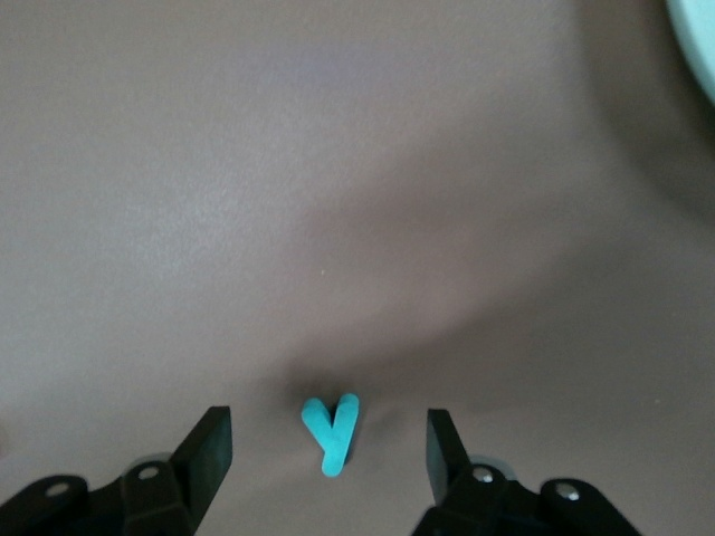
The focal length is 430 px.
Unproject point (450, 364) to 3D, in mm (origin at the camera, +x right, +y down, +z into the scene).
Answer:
(37, 39, 178)

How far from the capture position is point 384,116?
0.533ft

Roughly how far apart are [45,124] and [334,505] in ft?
0.658

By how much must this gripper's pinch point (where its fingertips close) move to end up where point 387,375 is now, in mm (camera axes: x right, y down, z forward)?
(22, -16, 16)

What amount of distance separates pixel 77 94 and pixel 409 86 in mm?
129

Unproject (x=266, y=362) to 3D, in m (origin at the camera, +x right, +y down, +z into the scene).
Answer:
(-0.040, 0.039, 0.182)

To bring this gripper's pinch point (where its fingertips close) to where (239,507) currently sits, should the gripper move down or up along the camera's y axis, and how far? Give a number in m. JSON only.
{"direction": "down", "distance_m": 0.049}

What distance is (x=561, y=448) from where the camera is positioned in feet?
0.596

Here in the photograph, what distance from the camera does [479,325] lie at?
174 millimetres

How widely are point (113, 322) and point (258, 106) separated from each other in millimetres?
109

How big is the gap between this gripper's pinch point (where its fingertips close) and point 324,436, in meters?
0.018

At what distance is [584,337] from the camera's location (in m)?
0.173

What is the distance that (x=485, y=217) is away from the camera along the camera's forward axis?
0.167m

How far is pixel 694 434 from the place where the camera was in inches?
6.98

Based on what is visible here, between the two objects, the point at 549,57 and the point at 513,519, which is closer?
the point at 513,519

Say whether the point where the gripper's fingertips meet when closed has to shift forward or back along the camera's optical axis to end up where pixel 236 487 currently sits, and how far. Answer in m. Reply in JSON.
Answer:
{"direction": "forward", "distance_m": 0.030}

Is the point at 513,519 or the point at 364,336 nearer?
the point at 513,519

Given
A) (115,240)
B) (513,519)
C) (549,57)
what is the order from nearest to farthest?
(513,519), (549,57), (115,240)

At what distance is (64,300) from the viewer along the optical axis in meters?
0.183

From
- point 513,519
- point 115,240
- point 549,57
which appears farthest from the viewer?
point 115,240

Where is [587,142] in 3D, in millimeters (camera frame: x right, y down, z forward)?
(84, -47, 159)

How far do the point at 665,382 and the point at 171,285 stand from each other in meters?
0.206

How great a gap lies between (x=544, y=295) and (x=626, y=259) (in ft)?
0.110

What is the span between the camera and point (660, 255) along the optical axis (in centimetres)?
16.5

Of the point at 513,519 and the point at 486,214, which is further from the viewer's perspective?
the point at 486,214

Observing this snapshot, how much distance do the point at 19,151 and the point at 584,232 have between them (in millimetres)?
227

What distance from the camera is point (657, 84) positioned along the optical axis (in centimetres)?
15.3
